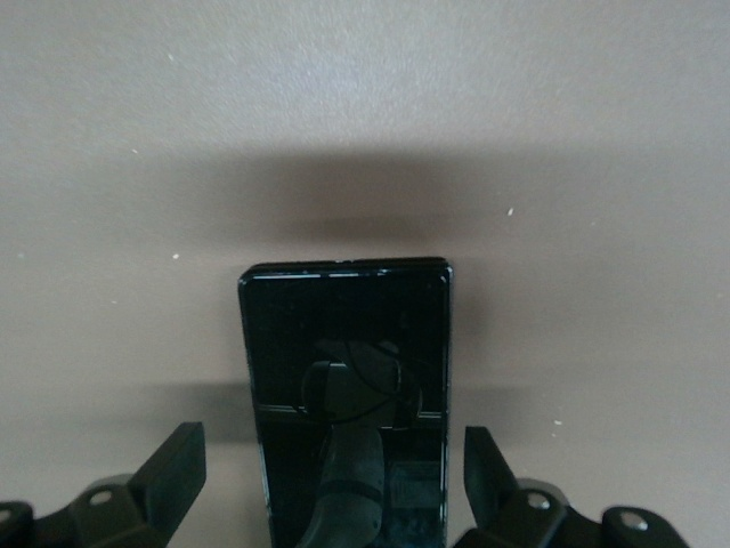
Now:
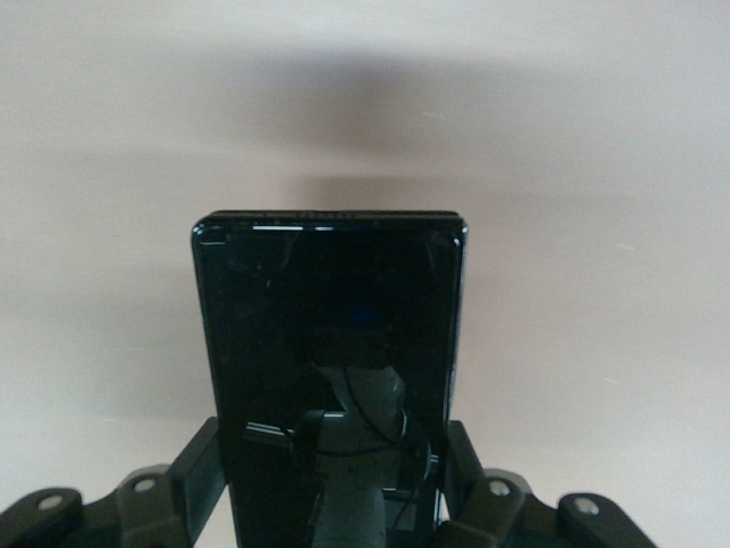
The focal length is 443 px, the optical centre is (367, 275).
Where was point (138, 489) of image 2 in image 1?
on the gripper
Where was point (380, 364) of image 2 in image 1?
moved
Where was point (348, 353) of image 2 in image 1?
moved
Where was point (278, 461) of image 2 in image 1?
moved
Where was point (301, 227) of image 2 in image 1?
moved
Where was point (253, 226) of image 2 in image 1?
moved
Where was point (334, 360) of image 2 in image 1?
moved
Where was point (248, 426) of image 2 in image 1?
moved
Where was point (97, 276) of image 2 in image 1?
out of view
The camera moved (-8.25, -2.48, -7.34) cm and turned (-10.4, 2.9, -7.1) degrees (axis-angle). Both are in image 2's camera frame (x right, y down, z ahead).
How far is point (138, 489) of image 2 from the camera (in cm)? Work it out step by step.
Same point in image 1: it moves with the camera, so can't triangulate
Depth ≈ 10.8 cm
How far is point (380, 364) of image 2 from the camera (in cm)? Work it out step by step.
Same point in image 1: it moved, so can't triangulate
Depth ≈ 12.1 cm
